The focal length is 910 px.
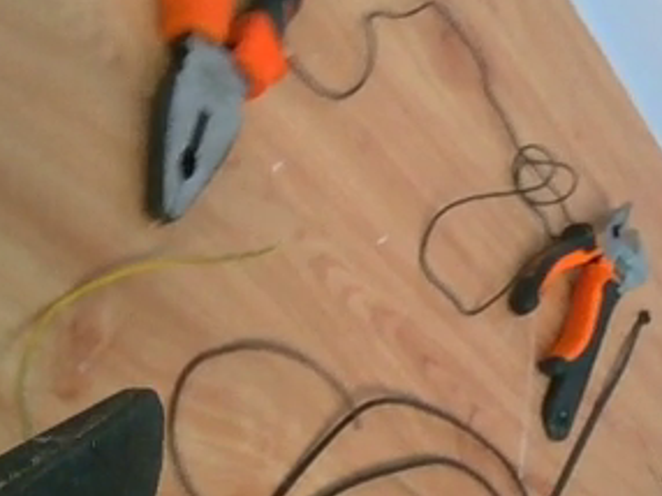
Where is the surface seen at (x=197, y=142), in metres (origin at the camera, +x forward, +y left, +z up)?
(0.311, 0.044, 0.035)

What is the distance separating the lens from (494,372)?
441 mm

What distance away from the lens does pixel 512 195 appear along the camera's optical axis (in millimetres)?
494

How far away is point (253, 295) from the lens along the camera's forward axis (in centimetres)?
33.4

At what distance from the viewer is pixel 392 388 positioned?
380 mm

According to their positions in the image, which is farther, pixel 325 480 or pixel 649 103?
pixel 649 103

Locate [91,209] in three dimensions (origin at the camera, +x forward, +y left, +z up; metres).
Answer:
(0.291, 0.074, 0.011)

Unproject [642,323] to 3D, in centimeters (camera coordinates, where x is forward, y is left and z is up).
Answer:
(58.3, -20.7, -5.0)

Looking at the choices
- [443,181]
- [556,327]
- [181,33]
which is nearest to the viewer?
[181,33]

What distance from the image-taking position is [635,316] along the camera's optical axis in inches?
22.94

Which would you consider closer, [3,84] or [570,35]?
[3,84]

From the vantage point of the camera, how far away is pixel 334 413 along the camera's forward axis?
1.150ft

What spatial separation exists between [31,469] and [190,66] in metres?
0.224

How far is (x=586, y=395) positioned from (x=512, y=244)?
0.337 ft

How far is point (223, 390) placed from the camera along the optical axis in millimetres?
313

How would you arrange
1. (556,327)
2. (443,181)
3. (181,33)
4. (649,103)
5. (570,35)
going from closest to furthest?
(181,33) → (443,181) → (556,327) → (570,35) → (649,103)

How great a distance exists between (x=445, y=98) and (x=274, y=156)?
137 millimetres

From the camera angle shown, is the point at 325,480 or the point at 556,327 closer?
the point at 325,480

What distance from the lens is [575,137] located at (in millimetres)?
572

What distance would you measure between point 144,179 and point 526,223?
10.05 inches

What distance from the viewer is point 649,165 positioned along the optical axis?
0.659m

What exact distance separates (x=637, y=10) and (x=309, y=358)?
16.52 inches

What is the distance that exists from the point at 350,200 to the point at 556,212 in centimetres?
18.8
